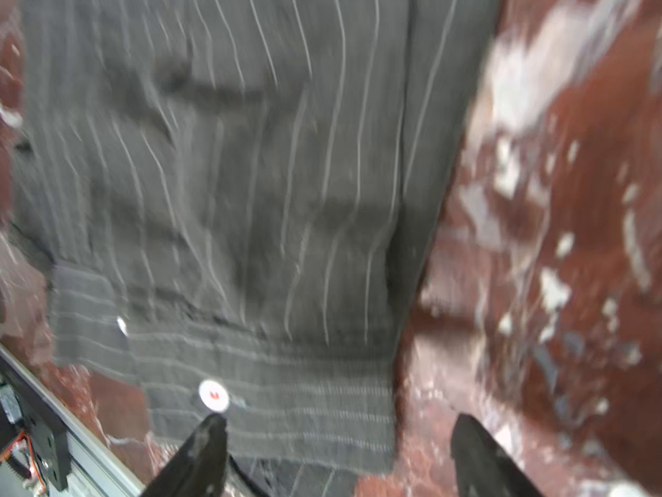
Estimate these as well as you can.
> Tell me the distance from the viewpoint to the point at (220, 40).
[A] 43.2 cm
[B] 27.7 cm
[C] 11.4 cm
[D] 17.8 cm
[C] 11.4 cm
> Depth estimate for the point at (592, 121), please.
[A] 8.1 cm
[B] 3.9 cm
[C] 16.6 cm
[A] 8.1 cm
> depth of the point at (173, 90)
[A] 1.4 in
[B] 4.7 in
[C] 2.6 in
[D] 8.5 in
[B] 4.7 in
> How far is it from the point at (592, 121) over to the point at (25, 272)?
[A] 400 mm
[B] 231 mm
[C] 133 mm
[A] 400 mm
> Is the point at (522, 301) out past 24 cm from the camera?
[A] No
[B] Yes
[A] No
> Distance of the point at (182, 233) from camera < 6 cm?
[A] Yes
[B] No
[B] No
